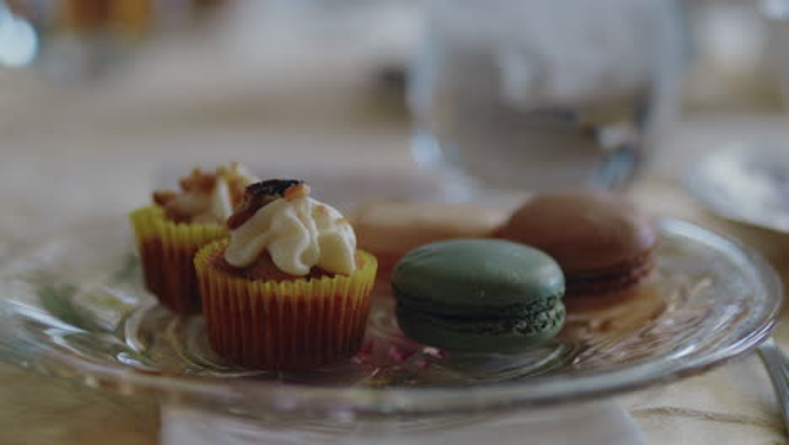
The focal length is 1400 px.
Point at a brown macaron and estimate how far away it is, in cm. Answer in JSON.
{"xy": [587, 238], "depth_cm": 40.4}
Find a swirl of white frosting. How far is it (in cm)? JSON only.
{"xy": [295, 238], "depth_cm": 35.5}
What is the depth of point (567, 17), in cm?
52.9
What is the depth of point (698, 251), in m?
0.43
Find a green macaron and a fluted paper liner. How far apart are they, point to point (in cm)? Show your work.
Green macaron: at (479, 295), depth ≈ 36.0 cm
Fluted paper liner: at (284, 314), depth ≈ 35.6 cm
Difference across the image ≈ 5.0 cm
Depth difference = 36.0 - 35.6 = 0.4 cm
Total distance = √(difference across the image² + depth difference²) = √(5.0² + 0.4²) = 5.0 cm
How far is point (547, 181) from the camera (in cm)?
54.5
